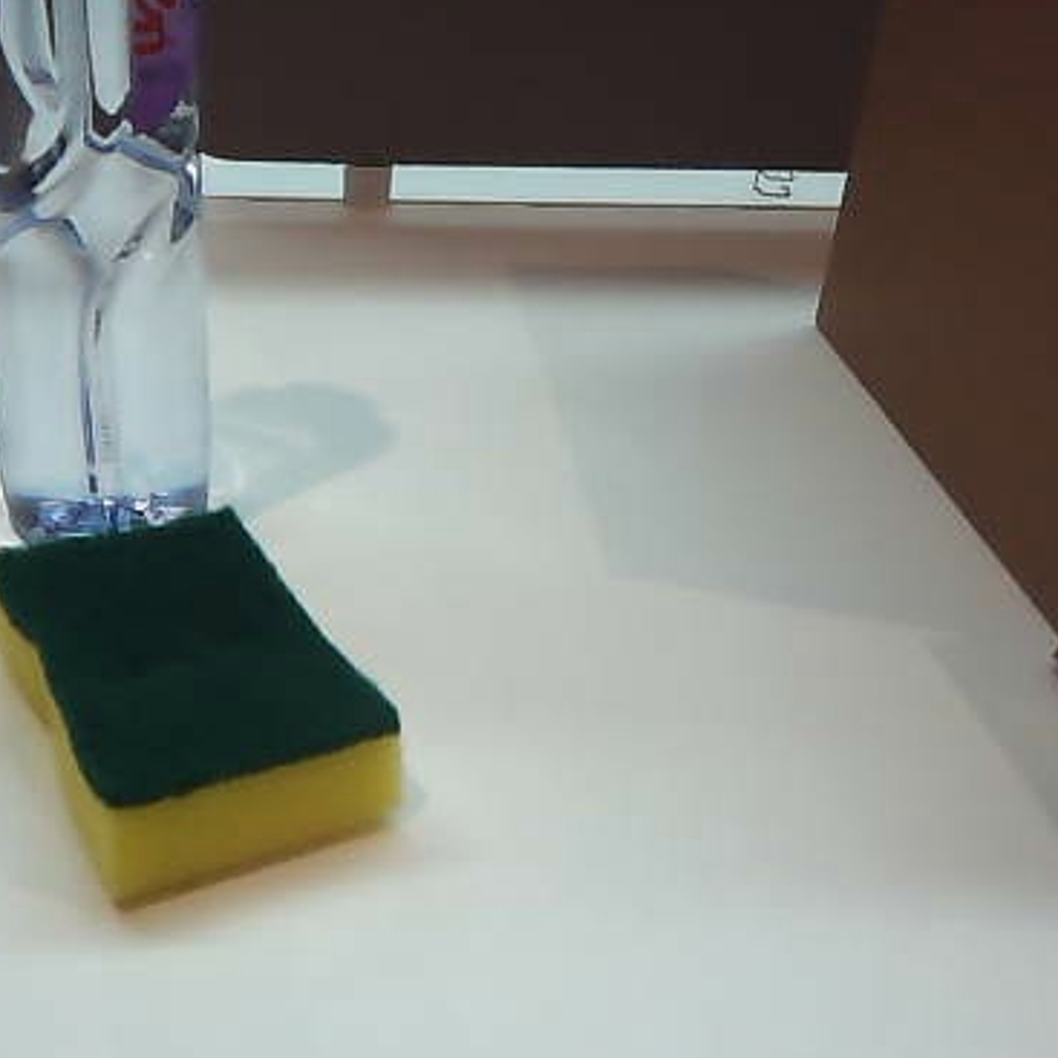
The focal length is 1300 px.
Prompt: What's the minimum gripper opening that fits around the sponge in inches? A rough figure will do. Format: JSON
Response: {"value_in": 3}

Prompt: camera to the sponge distance pls
Give it in inches. A rough figure will do. Format: JSON
Response: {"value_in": 11}

